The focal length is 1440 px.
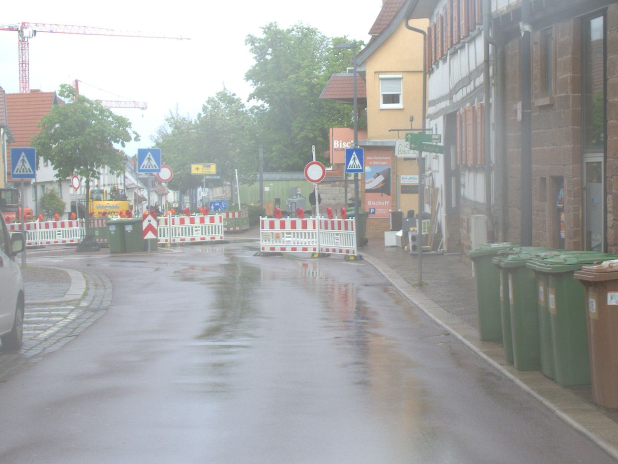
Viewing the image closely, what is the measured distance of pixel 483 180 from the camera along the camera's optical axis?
30735 millimetres

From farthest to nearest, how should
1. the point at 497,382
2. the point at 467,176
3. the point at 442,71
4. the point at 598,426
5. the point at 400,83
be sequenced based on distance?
the point at 400,83, the point at 442,71, the point at 467,176, the point at 497,382, the point at 598,426

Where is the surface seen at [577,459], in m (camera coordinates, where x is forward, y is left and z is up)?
(8.91, -1.65, -1.39)

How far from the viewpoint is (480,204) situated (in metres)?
31.7

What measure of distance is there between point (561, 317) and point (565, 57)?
11.9 meters

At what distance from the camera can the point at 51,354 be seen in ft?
52.5

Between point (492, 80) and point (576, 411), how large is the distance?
18816 mm

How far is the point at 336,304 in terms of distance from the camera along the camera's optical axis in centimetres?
3931

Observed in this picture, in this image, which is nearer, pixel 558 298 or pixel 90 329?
pixel 558 298

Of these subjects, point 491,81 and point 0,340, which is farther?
point 491,81

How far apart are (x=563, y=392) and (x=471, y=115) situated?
21509mm

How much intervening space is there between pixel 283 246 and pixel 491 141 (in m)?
12.8

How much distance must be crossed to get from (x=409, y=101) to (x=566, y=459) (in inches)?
1681

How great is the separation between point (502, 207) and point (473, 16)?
276 inches

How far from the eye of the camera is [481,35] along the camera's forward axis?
31.0m

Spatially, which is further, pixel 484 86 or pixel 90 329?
pixel 484 86

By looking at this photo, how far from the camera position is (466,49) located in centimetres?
3342

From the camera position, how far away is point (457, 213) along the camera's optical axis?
123ft

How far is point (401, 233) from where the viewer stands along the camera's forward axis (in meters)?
42.9

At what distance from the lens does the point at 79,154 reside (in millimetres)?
47853

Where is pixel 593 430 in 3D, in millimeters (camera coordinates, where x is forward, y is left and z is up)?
(9964, -1961, -1355)

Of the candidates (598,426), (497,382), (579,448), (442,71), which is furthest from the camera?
(442,71)

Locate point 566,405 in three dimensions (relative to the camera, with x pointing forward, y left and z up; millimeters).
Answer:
(11550, -2061, -1377)
